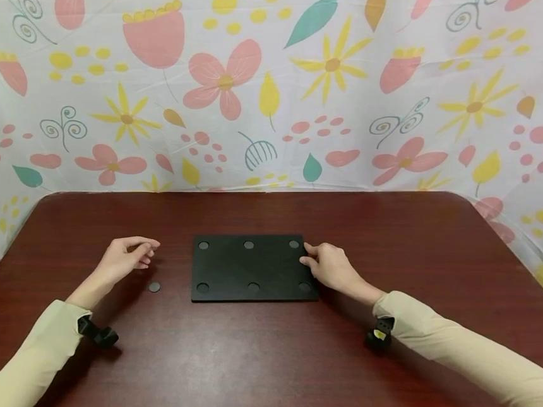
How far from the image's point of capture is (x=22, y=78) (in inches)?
16.93

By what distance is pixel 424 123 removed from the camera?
0.641m

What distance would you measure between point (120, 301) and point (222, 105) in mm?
430

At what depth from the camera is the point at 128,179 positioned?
2.146ft

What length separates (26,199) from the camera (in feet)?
1.949

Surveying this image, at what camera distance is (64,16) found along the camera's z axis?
1.184 ft

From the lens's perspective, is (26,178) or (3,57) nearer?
(3,57)

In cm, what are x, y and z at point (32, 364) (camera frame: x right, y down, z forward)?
(-28.1, 21.4, 31.1)

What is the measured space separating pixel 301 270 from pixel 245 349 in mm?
182

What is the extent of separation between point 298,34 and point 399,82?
190 mm

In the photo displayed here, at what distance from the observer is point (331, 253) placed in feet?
1.745

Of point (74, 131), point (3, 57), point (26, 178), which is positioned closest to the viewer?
point (3, 57)

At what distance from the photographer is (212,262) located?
562mm

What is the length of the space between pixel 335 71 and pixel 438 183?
422 millimetres

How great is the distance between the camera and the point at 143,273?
53.4 centimetres

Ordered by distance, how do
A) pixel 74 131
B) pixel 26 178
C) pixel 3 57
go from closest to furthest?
pixel 3 57, pixel 74 131, pixel 26 178

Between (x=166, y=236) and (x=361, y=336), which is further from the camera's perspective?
(x=166, y=236)

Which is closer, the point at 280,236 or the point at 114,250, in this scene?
the point at 114,250

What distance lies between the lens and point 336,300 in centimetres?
55.2

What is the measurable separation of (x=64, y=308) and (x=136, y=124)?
1.189 ft

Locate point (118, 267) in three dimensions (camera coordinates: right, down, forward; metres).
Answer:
(-0.234, 0.110, 0.429)

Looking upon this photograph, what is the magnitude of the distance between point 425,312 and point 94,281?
0.453 m

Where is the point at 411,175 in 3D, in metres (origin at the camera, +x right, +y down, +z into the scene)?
(0.312, -0.071, 0.760)
